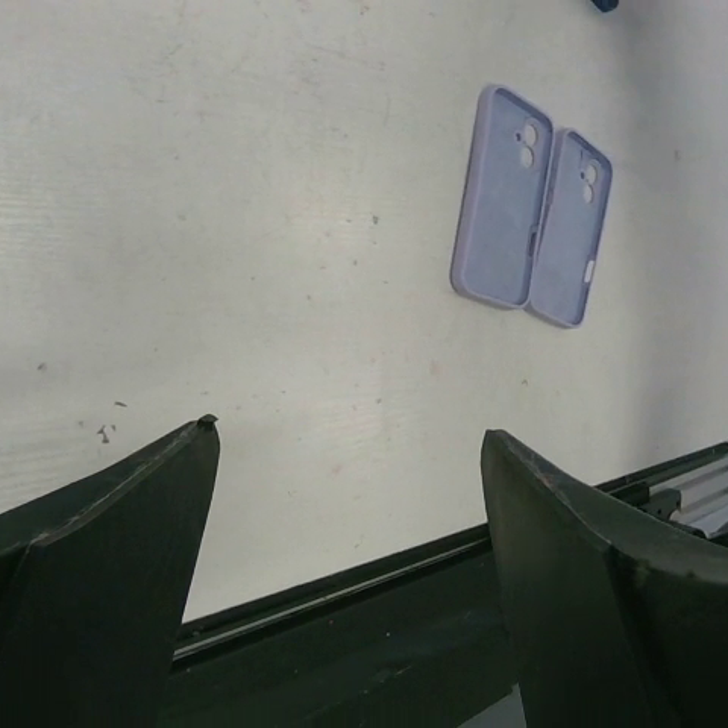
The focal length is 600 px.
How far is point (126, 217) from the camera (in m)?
0.281
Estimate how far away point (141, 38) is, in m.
0.278
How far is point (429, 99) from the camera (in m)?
0.389
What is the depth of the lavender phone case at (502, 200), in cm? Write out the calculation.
True span ≈ 15.3 cm
Edges: (487, 302), (518, 98)
Apparent span = √((518 - 487)² + (302 - 98)²) = 206 px
Depth = focal length · true span / apparent span = 600 · 15.3 / 206 = 44.6 cm
